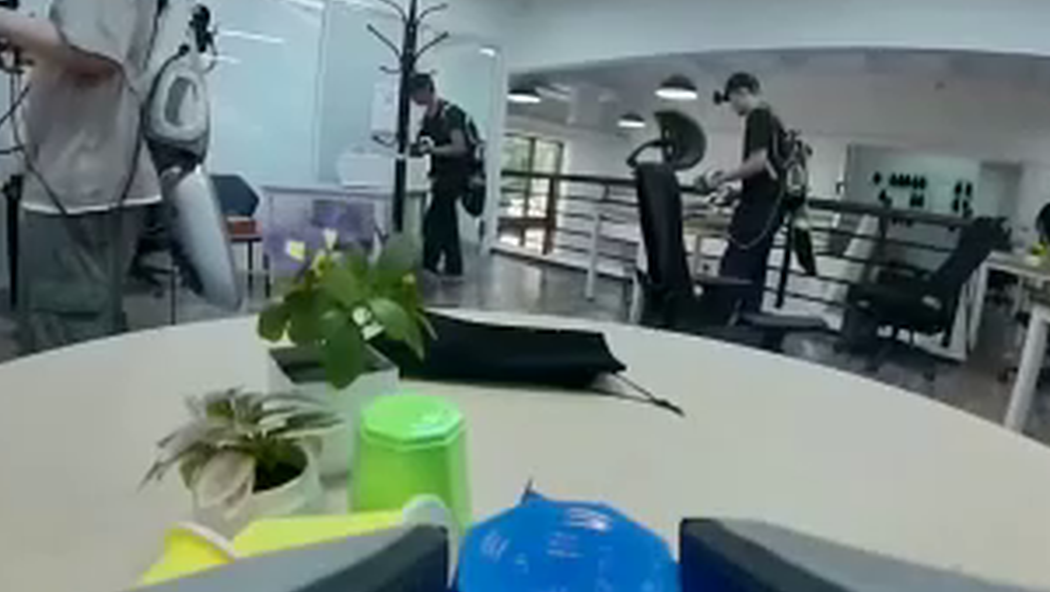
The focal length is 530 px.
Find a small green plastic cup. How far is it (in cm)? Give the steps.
Location: (411, 450)
Edges: (359, 450), (466, 464)
Apparent size = √((466 - 359)² + (464 - 450)²) = 108 px
True size ≈ 4.7 cm
Depth = focal length × true size / apparent size = 530 × 4.7 / 108 = 23.1 cm
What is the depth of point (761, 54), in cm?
394.5
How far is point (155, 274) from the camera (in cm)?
323.9
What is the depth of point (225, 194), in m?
3.299
